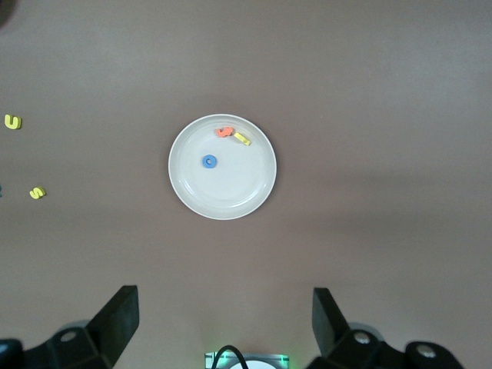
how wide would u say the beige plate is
About 198 millimetres
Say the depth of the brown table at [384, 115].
About 540 millimetres
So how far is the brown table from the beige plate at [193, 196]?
About 387 millimetres
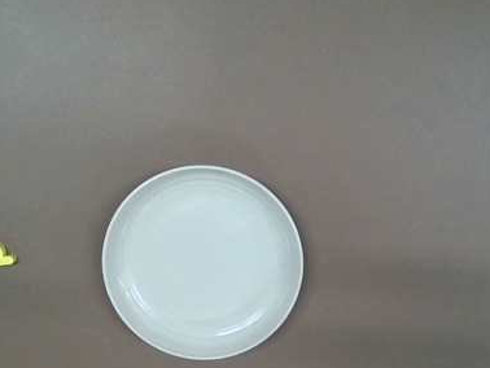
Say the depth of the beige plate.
About 515 millimetres
